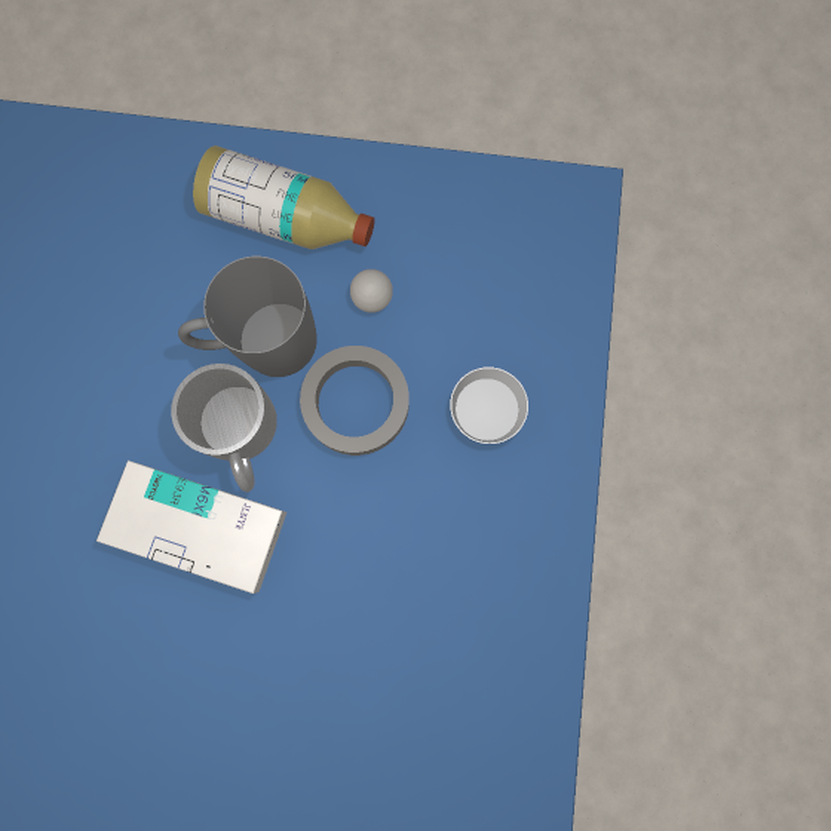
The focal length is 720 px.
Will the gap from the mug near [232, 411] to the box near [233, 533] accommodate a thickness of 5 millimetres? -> yes
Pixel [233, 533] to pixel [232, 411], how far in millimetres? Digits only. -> 122
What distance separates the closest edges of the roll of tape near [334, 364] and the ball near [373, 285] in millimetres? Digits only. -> 37
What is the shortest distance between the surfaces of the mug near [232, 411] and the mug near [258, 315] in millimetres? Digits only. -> 7
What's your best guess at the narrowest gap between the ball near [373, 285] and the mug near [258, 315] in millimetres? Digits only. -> 43
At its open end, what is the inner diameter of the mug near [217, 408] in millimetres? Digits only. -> 73
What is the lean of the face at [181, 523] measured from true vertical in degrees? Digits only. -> 90
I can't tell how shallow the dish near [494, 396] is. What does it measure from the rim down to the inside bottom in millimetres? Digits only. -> 22
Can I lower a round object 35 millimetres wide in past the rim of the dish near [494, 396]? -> yes
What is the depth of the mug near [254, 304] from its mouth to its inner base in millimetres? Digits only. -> 111
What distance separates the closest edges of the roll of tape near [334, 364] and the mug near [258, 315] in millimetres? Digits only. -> 9
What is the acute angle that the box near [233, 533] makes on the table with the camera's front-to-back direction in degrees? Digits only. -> 72
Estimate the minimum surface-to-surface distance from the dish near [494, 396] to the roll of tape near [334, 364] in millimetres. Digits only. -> 40
